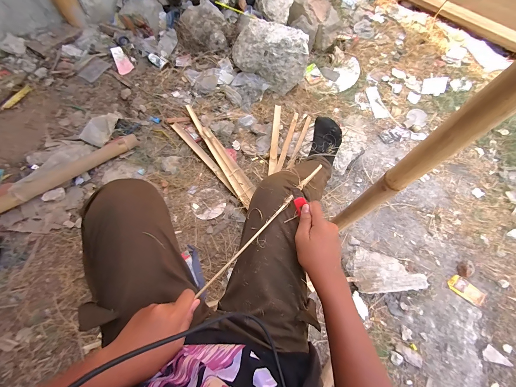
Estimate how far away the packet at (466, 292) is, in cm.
82.6
